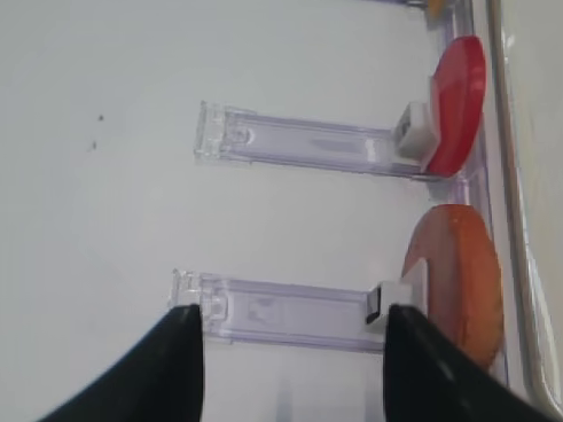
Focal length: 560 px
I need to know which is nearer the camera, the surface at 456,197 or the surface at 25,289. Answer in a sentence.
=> The surface at 25,289 is nearer the lens.
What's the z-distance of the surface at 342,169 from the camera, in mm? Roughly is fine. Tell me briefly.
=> 359 millimetres or so.
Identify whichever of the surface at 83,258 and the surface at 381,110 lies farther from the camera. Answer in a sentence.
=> The surface at 381,110 is farther.
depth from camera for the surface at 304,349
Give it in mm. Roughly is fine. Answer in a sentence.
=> Its depth is about 309 millimetres.
